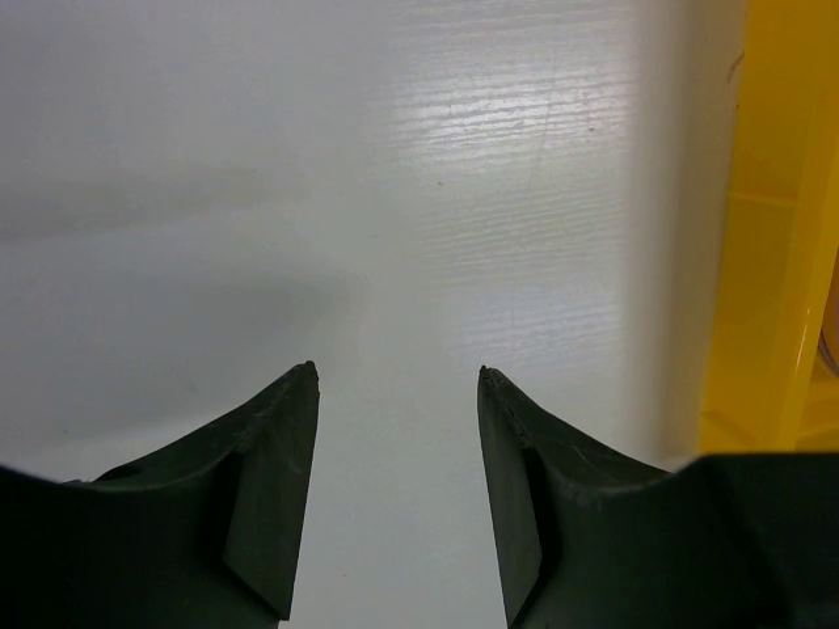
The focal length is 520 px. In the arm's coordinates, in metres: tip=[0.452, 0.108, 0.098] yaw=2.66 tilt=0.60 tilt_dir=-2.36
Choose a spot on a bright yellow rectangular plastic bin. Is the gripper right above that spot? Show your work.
Bright yellow rectangular plastic bin: pixel (770, 387)
Where the gripper would land: (369, 300)
Error right in the image ≈ 0.178 m
Error up in the image ≈ -0.040 m
Image right, in the arm's axes = (cos(yaw), sin(yaw)) = (cos(2.66), sin(2.66)) = (-0.886, 0.463)
Image up, in the arm's axes = (-sin(yaw), cos(yaw)) = (-0.463, -0.886)
Move = error right × image right + error up × image up = 0.178 × (-0.886, 0.463) + (-0.040) × (-0.463, -0.886) = (-0.139, 0.118) m
Goal = tip + move = (0.452, 0.108) + (-0.139, 0.118) = (0.313, 0.226) m
Distance to move = √((-0.139)² + 0.118²) = 0.182 m
Lined up (within 0.02 m)? 0.182 ≥ 0.02, so no
